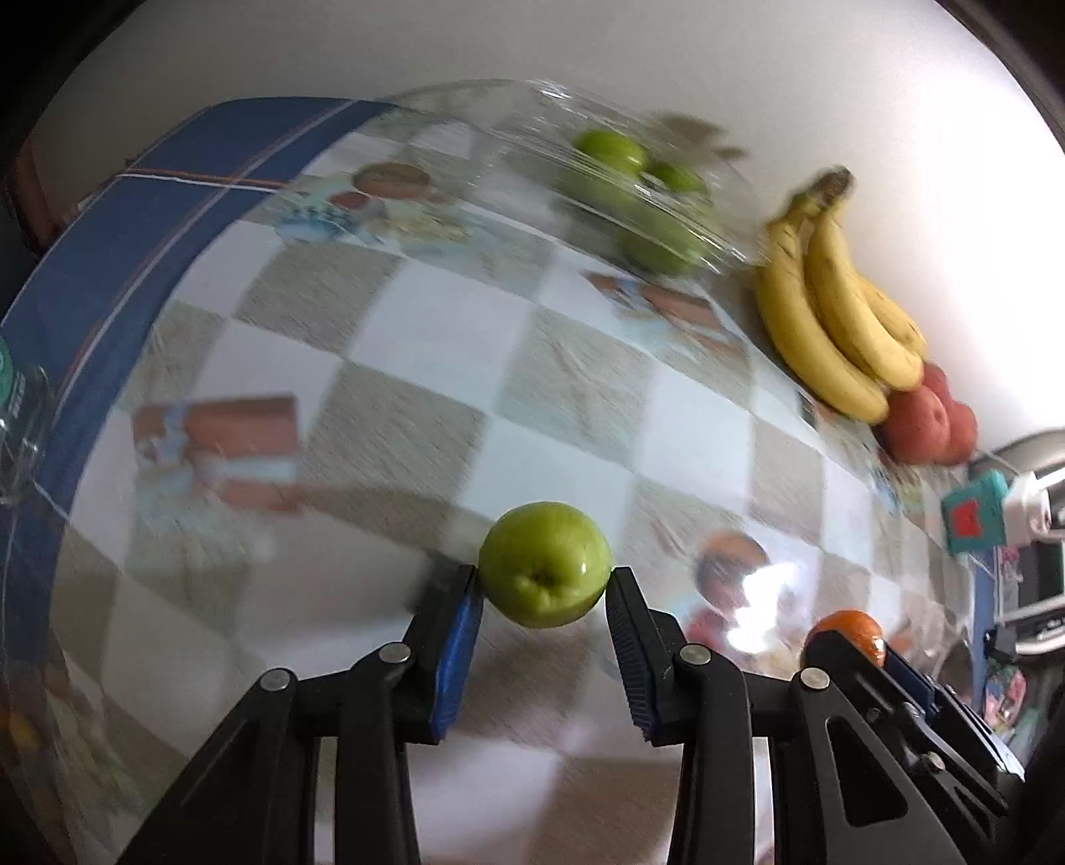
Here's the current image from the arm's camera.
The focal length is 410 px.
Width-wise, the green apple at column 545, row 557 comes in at 34 mm.
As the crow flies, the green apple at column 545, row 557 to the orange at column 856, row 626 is 122 mm.
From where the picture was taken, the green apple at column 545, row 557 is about 96 mm away.
